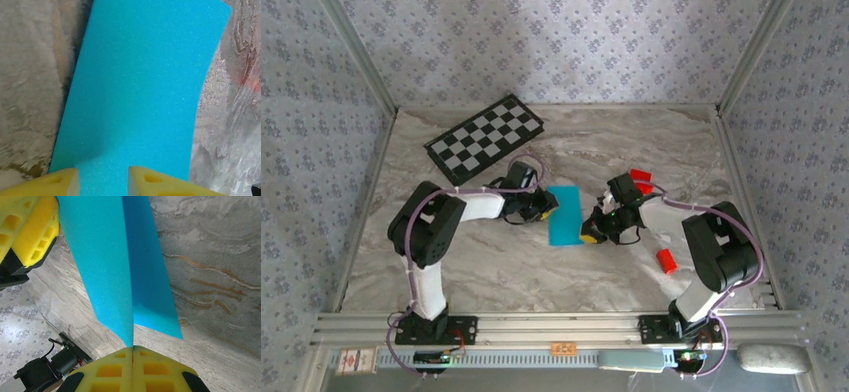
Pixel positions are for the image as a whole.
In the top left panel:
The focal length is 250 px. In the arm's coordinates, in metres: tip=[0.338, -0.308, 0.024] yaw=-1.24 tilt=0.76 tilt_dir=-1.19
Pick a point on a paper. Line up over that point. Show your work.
Paper: pixel (145, 80)
Spot straight below the gripper: (91, 172)
Gap right in the picture ≈ 0.030 m
Gap up in the picture ≈ 0.031 m
Picture right, in the arm's axes = (cos(yaw), sin(yaw)) = (cos(-1.24), sin(-1.24)) = (0.325, -0.946)
Picture up, in the arm's axes = (-sin(yaw), cos(yaw)) = (0.946, 0.325)
Move = gap right × picture right + gap up × picture up = 0.030 × (0.325, -0.946) + 0.031 × (0.946, 0.325) = (0.039, -0.018) m
Target = tip + move = (0.338, -0.308) + (0.039, -0.018) = (0.377, -0.326) m
Distance to move = √(0.039² + (-0.018)²) = 0.043 m
Lined up to begin with (within 0.02 m)? 0.043 ≥ 0.02, so no
